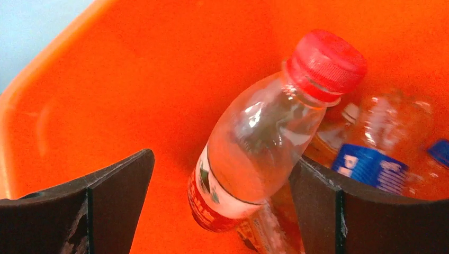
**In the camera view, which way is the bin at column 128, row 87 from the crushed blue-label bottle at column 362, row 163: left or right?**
left

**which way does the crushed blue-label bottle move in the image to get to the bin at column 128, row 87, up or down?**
up

